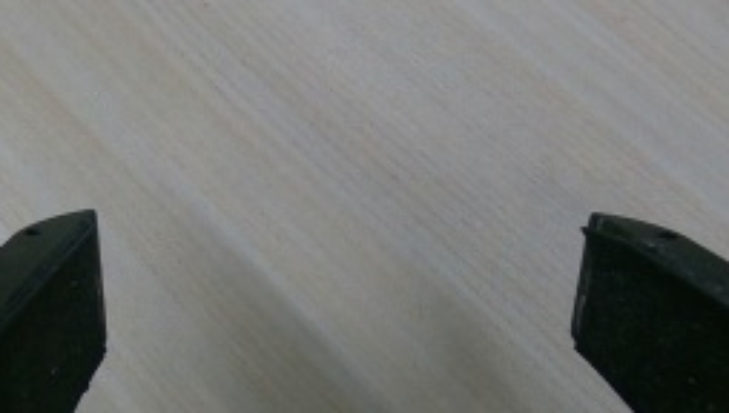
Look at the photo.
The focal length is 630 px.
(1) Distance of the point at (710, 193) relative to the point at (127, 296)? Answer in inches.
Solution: 4.9 inches
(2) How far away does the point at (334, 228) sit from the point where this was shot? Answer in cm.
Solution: 13.5 centimeters
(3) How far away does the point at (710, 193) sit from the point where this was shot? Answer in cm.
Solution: 14.1 centimeters
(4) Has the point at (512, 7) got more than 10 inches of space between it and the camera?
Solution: No
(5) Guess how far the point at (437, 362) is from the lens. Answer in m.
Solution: 0.129 meters
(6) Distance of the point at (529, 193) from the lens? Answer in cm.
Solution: 13.9 centimeters
